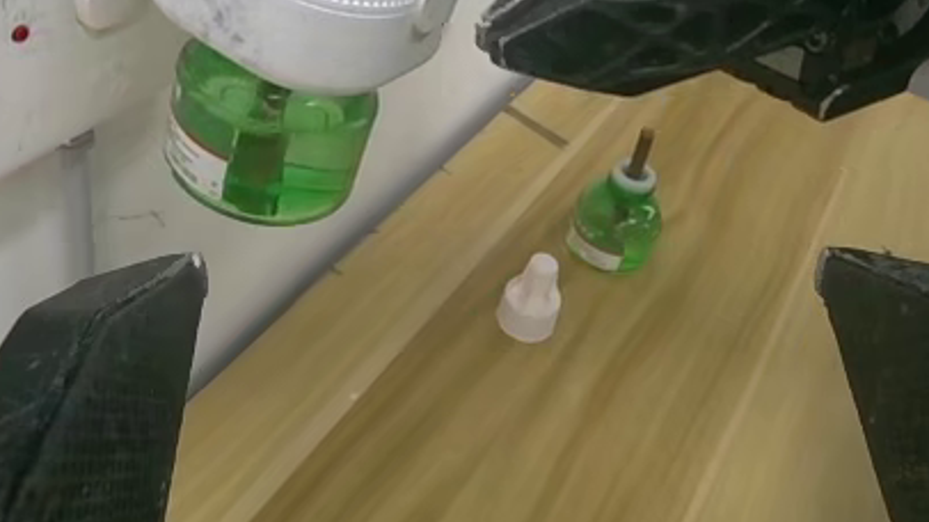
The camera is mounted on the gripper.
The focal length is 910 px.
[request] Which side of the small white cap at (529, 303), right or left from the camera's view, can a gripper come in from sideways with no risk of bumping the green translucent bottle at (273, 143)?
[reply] right
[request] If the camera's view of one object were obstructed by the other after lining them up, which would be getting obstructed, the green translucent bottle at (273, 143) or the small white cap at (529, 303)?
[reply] the small white cap
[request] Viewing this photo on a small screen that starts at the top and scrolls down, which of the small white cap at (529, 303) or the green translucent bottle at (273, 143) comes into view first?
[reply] the green translucent bottle
